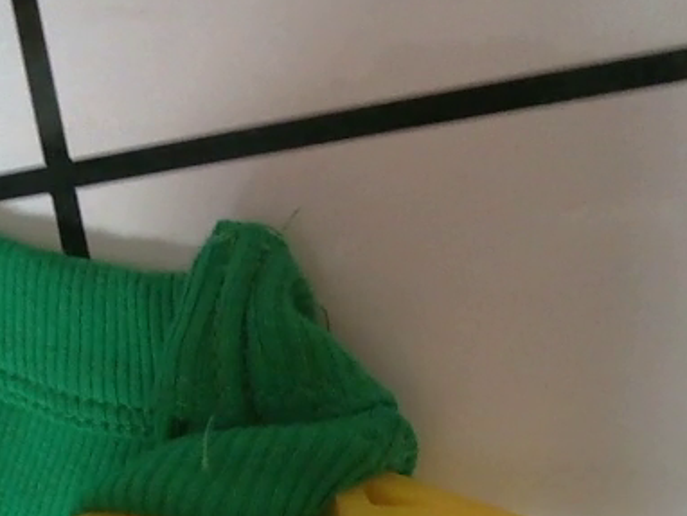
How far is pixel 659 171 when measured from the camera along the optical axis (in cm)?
8.5

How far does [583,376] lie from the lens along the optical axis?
0.091 meters

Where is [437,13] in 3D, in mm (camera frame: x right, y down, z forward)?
(11, -29, 85)

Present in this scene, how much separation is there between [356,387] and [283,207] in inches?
0.96

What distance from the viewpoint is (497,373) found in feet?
0.300

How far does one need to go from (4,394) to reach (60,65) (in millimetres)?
47

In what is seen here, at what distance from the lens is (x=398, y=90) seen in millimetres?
87

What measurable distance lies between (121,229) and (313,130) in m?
0.029

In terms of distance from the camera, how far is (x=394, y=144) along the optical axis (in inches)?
3.46

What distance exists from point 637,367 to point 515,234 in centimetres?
2.2

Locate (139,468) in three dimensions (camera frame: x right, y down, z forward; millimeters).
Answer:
(-24, 25, 82)

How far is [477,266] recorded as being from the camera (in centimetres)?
8.9

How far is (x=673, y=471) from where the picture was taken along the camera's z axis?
0.091 metres

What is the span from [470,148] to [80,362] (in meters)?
0.059

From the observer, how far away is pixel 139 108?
3.55 inches

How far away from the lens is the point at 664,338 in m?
0.089

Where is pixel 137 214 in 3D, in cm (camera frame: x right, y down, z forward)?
(-2.8, -0.6, 9.3)

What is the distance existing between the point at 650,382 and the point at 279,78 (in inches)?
2.29
